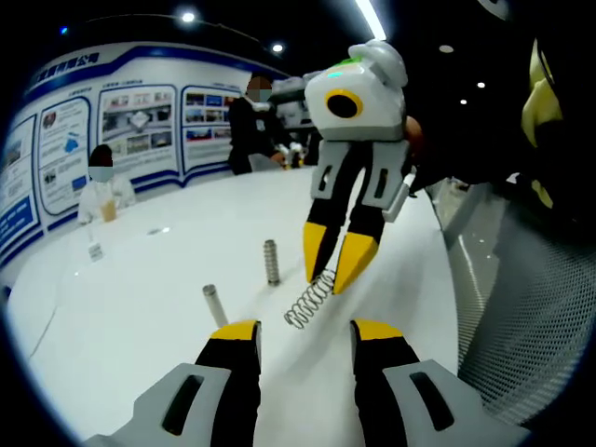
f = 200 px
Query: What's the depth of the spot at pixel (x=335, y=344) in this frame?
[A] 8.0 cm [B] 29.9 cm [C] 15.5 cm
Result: [C]
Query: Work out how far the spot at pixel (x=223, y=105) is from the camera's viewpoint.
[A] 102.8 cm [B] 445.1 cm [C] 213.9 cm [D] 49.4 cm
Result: [C]
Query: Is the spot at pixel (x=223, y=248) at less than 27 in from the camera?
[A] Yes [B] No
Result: [A]
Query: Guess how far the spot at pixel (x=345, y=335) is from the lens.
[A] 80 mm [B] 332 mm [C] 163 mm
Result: [C]
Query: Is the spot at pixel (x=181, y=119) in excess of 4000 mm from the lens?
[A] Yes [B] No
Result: [B]
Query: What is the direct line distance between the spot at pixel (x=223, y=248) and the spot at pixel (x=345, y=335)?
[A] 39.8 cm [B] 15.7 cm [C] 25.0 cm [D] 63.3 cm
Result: [C]
